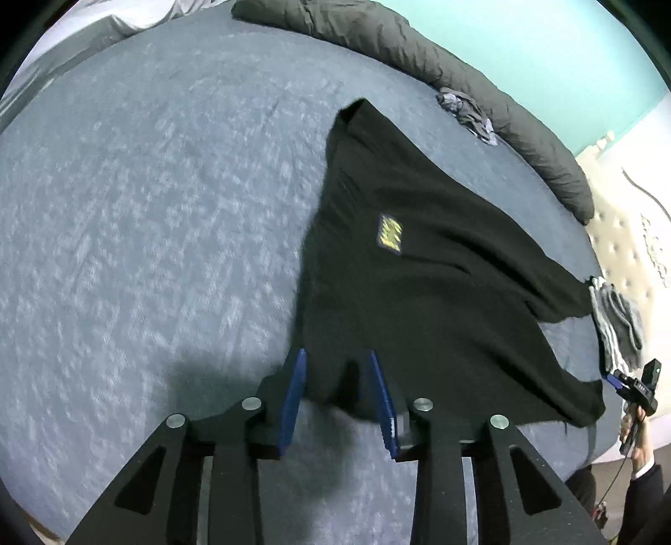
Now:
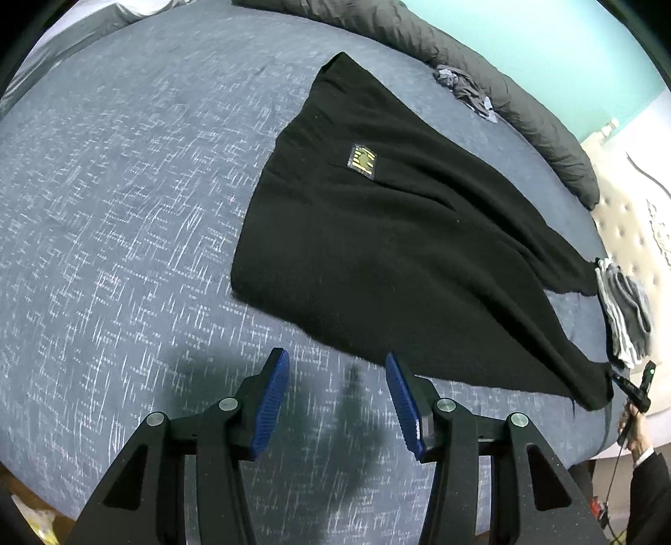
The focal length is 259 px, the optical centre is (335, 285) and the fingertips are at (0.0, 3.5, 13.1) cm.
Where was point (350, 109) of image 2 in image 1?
[375, 171]
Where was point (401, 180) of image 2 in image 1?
[424, 251]
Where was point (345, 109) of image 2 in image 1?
[371, 171]
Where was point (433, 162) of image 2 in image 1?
[452, 224]
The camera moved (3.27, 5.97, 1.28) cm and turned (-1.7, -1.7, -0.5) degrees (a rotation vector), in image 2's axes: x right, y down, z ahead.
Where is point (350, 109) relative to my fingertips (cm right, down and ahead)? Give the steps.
Match in image 1: (375, 171)
Lens distortion: too large to triangulate
Depth by eye ≈ 23.8 cm
Right of the camera ≈ 1.6 cm
Down from the camera ≈ -19.6 cm
From the fingertips = (right, down, depth) − fingertips = (1.6, -19.6, 23.8) − (0.0, 3.5, 13.1) = (1.6, -23.1, 10.7) cm
If I closed now, would that point be between the fingertips? no
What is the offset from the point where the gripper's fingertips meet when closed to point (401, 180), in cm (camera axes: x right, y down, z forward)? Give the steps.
Match in image 1: (424, 251)
Lens distortion: too large to triangulate
Depth by eye ≈ 22.5 cm
Right of the camera ≈ 6.2 cm
Down from the camera ≈ -10.0 cm
From the fingertips = (right, down, depth) − fingertips = (6.2, -10.0, 22.5) − (0.0, 3.5, 13.1) = (6.2, -13.5, 9.4) cm
If I closed now, would that point be between the fingertips? no
